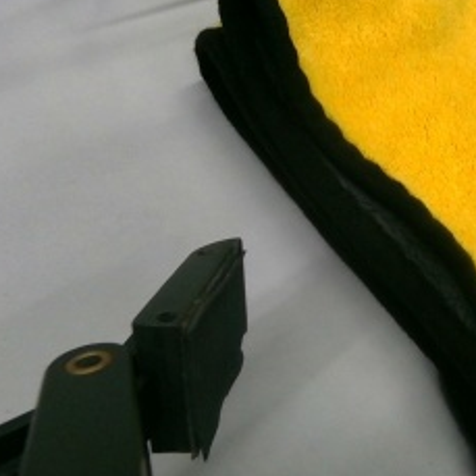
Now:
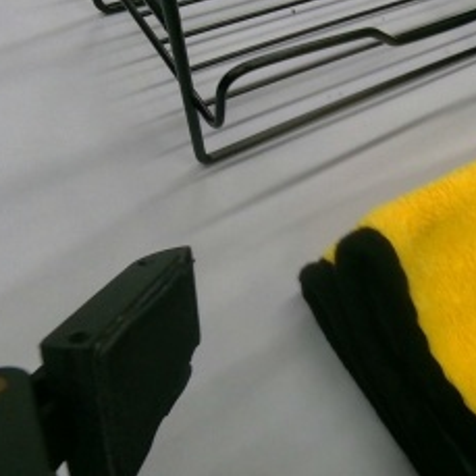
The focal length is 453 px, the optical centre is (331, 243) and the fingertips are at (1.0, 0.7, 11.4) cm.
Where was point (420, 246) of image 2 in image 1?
[307, 13]
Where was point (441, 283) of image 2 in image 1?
[329, 53]
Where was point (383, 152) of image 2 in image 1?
out of view
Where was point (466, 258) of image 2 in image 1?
[354, 37]
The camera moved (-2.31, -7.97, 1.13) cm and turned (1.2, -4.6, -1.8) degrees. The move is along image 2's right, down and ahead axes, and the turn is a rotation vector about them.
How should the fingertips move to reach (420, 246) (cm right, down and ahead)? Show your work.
Match in image 1: (307, 13)
Lens distortion: small
Without the rotation = (307, 13) rotated by (-1.2, 4.6, 1.8) degrees = (350, 25)
Parallax in y = 25 - 246 = -221 px
Pixels from centre = 25 - 243 = -218 px
Depth = (focal length · move down - pixels from centre · move ahead) / parallax = (453 · (-7.97) - (-218) · 1.13) / (-221) = (-3610.41 - (-246.34)) / (-221) = -3364.07 / (-221) = 15.2 cm
Right of the camera = (x - centre x) · depth / focal length = (420 - 331) · 15.2 / 453 = 3.0 cm
Down from the camera = (y - centre y) · depth / focal length = (246 - 243) · 15.2 / 453 = 0.1 cm
Offset = (right, down, depth) - fingertips = (3.0, 0.1, 15.2) - (1.0, 0.7, 11.4) = (2.0, -0.6, 3.8) cm
Would closing now pinch that exact spot? no
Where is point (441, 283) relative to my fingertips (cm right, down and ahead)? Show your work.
Match in image 1: (329, 53)
Lens distortion: small
Without the rotation = (329, 53) rotated by (-1.2, 4.6, 1.8) degrees = (371, 64)
Parallax in y = 64 - 283 = -219 px
Pixels from centre = 64 - 243 = -179 px
Depth = (focal length · move down - pixels from centre · move ahead) / parallax = (453 · (-7.97) - (-179) · 1.13) / (-219) = (-3610.41 - (-202.27)) / (-219) = -3408.14 / (-219) = 15.6 cm
Right of the camera = (x - centre x) · depth / focal length = (441 - 331) · 15.6 / 453 = 3.8 cm
Down from the camera = (y - centre y) · depth / focal length = (283 - 243) · 15.6 / 453 = 1.4 cm
Offset = (right, down, depth) - fingertips = (3.8, 1.4, 15.6) - (1.0, 0.7, 11.4) = (2.8, 0.7, 4.2) cm
Would closing now pinch that exact spot? no
